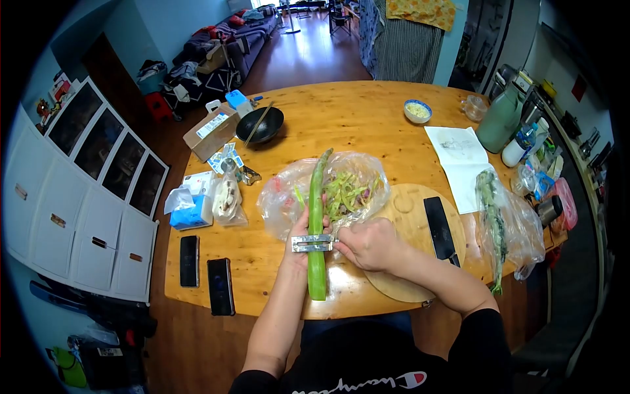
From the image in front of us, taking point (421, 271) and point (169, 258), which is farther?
point (169, 258)

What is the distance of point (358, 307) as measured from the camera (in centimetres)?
43.1

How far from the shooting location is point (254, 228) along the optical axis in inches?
22.19

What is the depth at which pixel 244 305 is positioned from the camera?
47.2 centimetres

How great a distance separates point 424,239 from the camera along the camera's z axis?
475mm

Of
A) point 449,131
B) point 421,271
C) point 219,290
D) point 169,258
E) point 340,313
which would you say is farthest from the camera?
point 449,131

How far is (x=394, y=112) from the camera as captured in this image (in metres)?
0.69

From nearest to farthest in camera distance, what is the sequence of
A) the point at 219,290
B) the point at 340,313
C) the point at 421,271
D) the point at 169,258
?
the point at 421,271, the point at 340,313, the point at 219,290, the point at 169,258

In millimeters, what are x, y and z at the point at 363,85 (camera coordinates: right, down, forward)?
(231, -543, 796)

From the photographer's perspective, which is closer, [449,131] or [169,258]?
[169,258]

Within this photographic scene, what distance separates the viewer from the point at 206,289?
0.49 metres

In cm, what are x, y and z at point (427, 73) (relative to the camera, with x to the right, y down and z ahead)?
(124.6, -141.9, 160.7)

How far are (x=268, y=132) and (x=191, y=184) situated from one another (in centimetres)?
32.6

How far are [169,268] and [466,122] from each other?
1.32 meters

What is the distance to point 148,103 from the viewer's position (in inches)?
67.22

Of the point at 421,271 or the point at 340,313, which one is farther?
the point at 340,313

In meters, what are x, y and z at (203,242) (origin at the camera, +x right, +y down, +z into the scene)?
(-0.340, 0.121, 0.555)

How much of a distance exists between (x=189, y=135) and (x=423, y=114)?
0.90m

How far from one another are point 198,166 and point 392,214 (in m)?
0.71

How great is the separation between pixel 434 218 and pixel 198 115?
239.3cm

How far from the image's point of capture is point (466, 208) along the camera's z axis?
504mm

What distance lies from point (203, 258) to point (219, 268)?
7.3 cm

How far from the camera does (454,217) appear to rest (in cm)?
47.8
